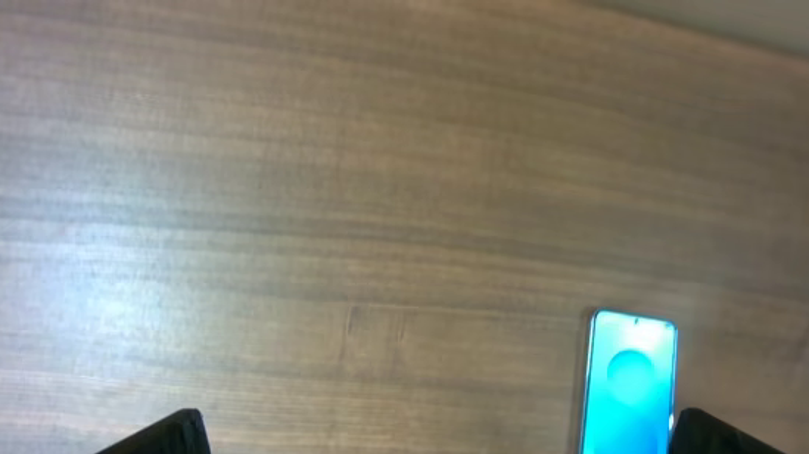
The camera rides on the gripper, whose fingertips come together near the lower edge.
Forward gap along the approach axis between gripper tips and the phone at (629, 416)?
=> roughly 19.5 cm
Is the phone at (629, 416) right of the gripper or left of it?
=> right
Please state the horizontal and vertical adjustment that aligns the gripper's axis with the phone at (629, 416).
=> right 13.8 cm, down 18.1 cm
